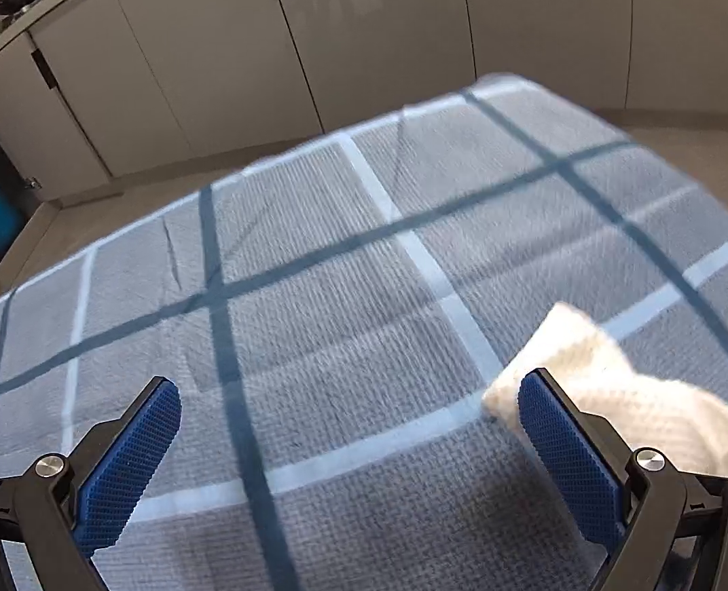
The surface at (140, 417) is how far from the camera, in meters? approx. 0.092 meters
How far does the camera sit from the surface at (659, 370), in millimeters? approx. 144 millimeters
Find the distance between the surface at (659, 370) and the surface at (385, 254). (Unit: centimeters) approx. 14.5 centimeters
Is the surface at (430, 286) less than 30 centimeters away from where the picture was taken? yes
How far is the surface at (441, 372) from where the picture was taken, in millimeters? approx. 171 millimeters
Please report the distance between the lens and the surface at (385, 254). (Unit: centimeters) approx. 21.4 centimeters
